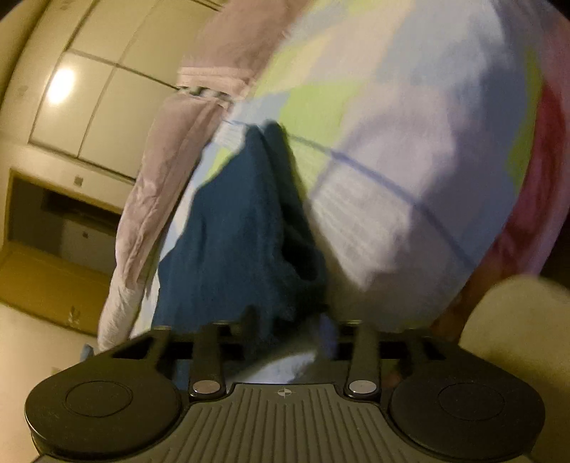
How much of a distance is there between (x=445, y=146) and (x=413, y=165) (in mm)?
25

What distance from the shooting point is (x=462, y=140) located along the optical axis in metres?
0.124

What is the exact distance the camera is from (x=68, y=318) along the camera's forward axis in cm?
159.8

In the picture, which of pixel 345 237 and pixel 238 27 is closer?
pixel 345 237

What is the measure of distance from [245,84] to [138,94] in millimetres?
1672

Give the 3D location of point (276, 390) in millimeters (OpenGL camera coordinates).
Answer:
(-2, -35, -58)

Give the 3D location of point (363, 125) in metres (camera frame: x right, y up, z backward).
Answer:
(0.063, 0.101, -0.195)

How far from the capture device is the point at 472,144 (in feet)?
0.396

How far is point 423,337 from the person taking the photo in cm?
8.0

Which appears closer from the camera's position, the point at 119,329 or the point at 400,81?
the point at 400,81

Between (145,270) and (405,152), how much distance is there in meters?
0.997

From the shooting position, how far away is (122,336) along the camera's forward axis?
3.366 feet

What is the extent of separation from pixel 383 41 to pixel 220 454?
1.076 ft

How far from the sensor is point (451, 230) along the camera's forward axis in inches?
5.30

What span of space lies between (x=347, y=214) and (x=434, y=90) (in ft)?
0.379

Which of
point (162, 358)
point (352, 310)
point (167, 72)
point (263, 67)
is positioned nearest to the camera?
point (162, 358)

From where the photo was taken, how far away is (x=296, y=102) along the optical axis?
32.9 centimetres

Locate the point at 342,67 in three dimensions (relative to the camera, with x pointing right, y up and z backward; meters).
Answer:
(0.066, 0.215, -0.257)

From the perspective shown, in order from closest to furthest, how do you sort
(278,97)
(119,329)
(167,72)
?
(278,97), (119,329), (167,72)

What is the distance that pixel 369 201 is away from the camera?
0.172 meters

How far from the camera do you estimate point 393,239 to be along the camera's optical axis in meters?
0.152
